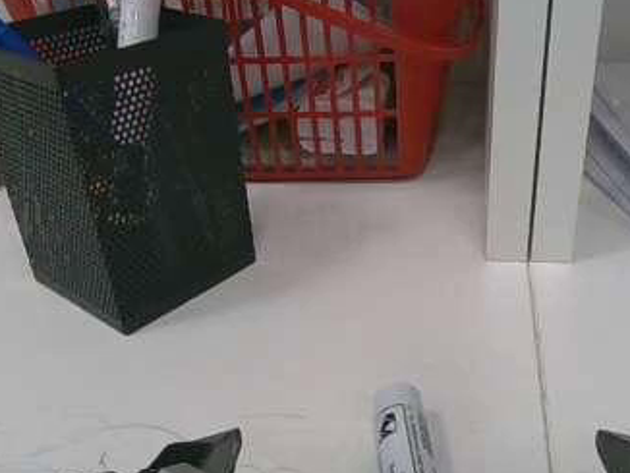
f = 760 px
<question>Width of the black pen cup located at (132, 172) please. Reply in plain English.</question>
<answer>0.097 m</answer>
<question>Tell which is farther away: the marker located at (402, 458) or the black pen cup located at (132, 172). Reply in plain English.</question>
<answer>My answer is the black pen cup.</answer>
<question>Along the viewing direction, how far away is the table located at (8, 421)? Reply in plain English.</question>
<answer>0.263 m.</answer>
